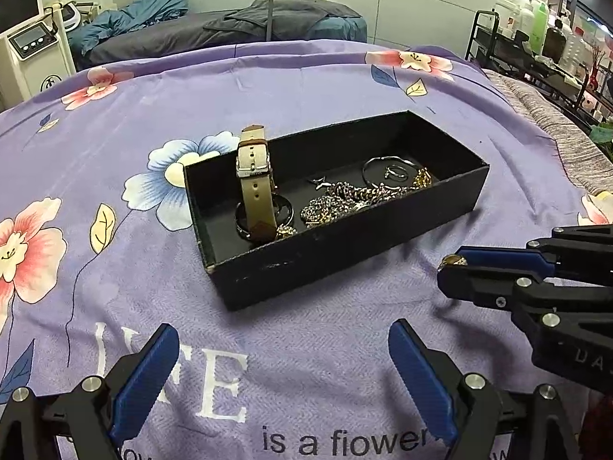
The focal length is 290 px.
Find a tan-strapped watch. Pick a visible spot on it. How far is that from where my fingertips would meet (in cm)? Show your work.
Where the fingertips would meet: pixel (283, 320), depth ≈ 13.1 cm
Tan-strapped watch: pixel (254, 169), depth ≈ 15.5 cm
Ahead = object depth - fingertip depth = 15.5 - 13.1 = 2.4 cm
Right of the fingertips ≈ -1.6 cm
Down from the fingertips ≈ -7.7 cm
Straight-line distance = √(ahead² + right² + down²) = √(2.4² + (-1.6)² + (-7.7)²) = 8.2 cm
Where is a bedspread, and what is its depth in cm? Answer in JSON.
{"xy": [283, 424], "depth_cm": 11.8}
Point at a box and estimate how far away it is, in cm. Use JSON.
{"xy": [246, 273], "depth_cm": 13.7}
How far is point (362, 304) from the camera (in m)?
0.154
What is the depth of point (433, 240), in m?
0.175
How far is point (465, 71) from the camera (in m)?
0.370
